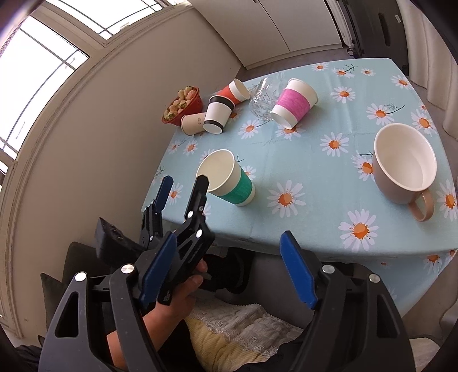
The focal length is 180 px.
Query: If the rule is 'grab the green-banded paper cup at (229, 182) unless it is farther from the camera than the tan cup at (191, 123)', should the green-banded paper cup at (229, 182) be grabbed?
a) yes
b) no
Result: a) yes
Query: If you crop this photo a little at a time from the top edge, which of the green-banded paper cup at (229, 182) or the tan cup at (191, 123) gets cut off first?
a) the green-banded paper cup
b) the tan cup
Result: b) the tan cup
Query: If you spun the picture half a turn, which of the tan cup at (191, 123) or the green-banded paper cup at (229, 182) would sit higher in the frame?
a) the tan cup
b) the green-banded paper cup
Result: b) the green-banded paper cup
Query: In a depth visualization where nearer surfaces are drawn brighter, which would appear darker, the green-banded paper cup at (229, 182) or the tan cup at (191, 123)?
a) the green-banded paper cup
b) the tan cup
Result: b) the tan cup
